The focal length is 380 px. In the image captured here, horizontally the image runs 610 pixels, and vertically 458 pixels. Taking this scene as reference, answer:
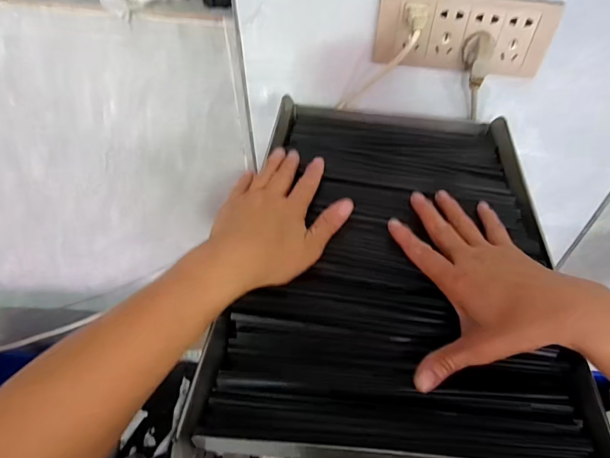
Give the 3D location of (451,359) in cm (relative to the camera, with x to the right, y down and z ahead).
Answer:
(10.2, 8.9, 24.7)

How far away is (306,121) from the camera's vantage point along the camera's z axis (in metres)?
0.492

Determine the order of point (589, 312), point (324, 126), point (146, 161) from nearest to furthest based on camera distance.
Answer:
point (589, 312)
point (324, 126)
point (146, 161)

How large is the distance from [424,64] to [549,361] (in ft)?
1.135

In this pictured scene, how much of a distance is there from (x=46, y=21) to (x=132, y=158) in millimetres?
218

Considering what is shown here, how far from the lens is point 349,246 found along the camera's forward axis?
0.318 meters

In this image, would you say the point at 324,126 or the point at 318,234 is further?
the point at 324,126

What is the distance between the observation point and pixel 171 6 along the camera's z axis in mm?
560

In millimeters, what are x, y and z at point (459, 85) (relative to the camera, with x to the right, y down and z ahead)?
(194, -177, 458)

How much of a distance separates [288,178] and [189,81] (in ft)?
1.145

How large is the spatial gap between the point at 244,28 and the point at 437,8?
21.2 centimetres

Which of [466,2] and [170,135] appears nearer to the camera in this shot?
[466,2]

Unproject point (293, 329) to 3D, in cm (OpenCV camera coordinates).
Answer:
(-0.6, 7.7, 29.2)

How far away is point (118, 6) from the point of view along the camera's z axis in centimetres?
53.8

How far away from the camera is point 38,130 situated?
69.9 centimetres

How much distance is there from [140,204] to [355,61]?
20.58 inches

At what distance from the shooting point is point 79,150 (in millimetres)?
720

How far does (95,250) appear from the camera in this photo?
2.946 ft

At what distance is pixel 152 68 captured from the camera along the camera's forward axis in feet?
1.975

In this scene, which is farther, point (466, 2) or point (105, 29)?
point (105, 29)

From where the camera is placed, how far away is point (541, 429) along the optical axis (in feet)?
0.760

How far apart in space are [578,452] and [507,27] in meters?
0.408

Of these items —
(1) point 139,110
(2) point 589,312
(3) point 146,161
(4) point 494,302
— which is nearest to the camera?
(2) point 589,312
